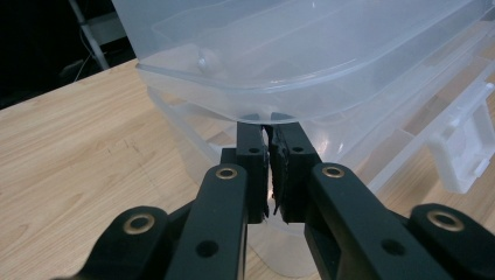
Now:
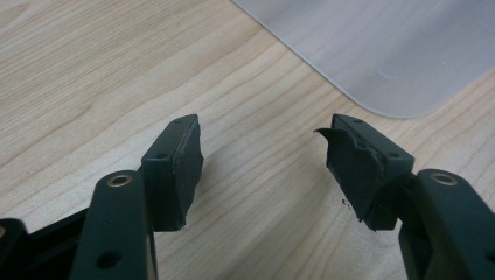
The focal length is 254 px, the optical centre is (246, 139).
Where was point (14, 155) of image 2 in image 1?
out of view
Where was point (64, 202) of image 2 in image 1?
out of view
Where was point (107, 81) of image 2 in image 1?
hidden
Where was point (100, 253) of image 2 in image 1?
on the gripper
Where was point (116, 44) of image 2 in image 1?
hidden
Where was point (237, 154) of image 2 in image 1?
out of view
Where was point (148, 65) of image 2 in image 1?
hidden
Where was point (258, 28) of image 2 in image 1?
hidden
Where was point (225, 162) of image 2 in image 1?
out of view
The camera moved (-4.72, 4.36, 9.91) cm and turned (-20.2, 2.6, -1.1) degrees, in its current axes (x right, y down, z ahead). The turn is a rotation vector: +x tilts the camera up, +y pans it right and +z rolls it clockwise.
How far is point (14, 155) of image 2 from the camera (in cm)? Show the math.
In image 1: out of view, so can't triangulate
Estimated depth ≈ 11.4 cm
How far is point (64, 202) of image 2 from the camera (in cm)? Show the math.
In image 1: out of view, so can't triangulate
Estimated depth ≈ 10.7 cm
